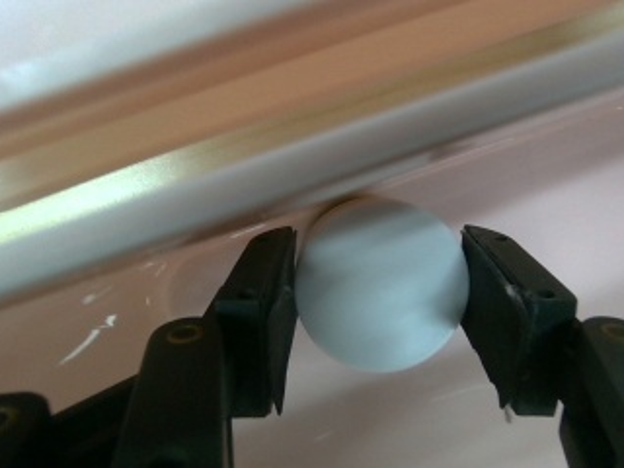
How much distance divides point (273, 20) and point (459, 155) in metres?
0.078

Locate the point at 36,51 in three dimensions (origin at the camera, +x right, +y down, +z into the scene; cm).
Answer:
(-9.1, -6.1, 14.4)

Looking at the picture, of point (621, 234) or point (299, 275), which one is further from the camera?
point (621, 234)

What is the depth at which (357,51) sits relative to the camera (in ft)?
0.467

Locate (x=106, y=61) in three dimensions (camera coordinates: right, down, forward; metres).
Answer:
(-0.069, -0.058, 0.144)

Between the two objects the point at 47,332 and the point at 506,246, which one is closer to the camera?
the point at 506,246

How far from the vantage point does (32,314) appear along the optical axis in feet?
0.513

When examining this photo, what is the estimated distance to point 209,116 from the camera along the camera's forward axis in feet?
0.479

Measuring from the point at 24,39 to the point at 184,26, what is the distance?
0.053m

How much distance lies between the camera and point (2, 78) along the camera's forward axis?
14.6 centimetres

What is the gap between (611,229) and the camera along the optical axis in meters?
0.149

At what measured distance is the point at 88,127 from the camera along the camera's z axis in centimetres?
14.8

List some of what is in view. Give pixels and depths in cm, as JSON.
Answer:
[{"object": "pale grey-white ball", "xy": [379, 285], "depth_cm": 9.0}]

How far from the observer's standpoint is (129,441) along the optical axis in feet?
0.164

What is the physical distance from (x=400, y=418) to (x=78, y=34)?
176 mm

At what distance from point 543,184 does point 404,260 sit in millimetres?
89

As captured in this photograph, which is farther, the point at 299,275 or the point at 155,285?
the point at 155,285

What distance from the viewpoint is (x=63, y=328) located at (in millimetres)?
157
